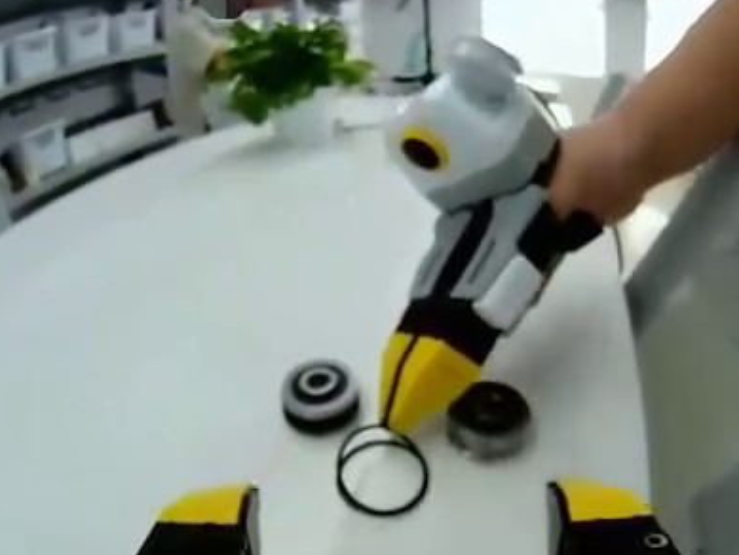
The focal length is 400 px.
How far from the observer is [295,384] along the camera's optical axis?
0.683 ft

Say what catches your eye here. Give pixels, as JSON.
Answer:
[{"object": "rings", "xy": [384, 472]}]

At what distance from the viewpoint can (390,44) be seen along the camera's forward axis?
4382 millimetres

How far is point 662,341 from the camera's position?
251 mm

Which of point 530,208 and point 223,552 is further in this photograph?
point 530,208

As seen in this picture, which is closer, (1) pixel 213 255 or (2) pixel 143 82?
(1) pixel 213 255

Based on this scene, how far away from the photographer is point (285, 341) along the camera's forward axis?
10.68 inches

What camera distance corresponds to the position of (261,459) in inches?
7.40

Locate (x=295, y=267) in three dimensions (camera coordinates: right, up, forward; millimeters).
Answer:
(-68, 10, 365)

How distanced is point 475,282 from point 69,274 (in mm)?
488

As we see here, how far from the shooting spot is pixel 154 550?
2.58 inches

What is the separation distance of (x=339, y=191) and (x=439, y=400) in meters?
0.413

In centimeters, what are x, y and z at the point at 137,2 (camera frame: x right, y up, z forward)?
(-159.8, 186.8, 192.2)

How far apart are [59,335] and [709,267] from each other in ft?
1.806

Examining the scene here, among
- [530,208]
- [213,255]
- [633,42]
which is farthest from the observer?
[633,42]

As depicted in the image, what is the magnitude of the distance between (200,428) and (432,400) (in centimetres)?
13.4

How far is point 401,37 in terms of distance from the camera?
429.0 cm

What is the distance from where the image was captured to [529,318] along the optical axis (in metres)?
0.273
